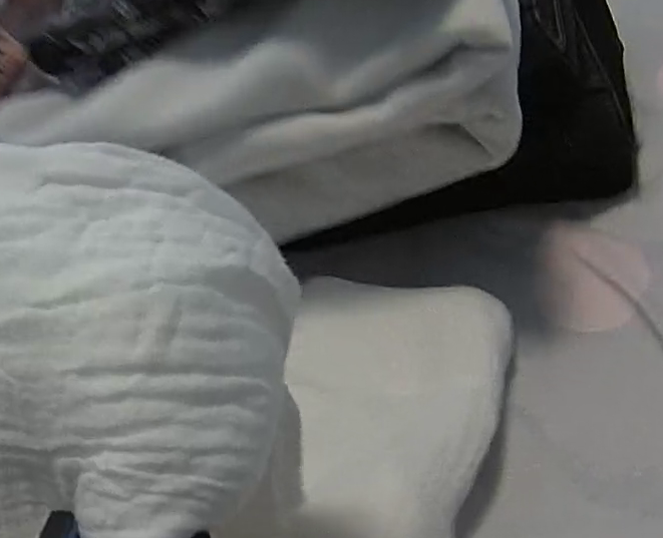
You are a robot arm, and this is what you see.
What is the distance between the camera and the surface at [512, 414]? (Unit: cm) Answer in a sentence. The range from the camera to the surface at [512, 414] is 33.2 centimetres.
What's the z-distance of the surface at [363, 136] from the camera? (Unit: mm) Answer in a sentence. The depth of the surface at [363, 136] is 321 millimetres.
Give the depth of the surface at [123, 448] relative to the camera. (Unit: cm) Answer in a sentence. The surface at [123, 448] is at a depth of 12.1 centimetres.
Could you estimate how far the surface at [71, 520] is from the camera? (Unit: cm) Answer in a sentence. Relative to the camera, the surface at [71, 520] sits at a depth of 11.7 centimetres.
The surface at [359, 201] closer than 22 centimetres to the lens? Nope
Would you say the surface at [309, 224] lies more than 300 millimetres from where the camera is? Yep
